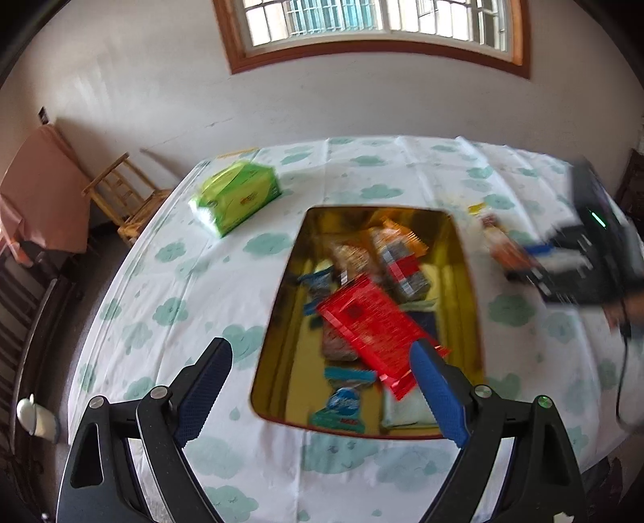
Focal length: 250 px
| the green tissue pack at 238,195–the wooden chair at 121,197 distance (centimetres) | 136.3 |
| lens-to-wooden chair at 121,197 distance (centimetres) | 109.4 |
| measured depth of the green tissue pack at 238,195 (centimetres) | 35.1 |
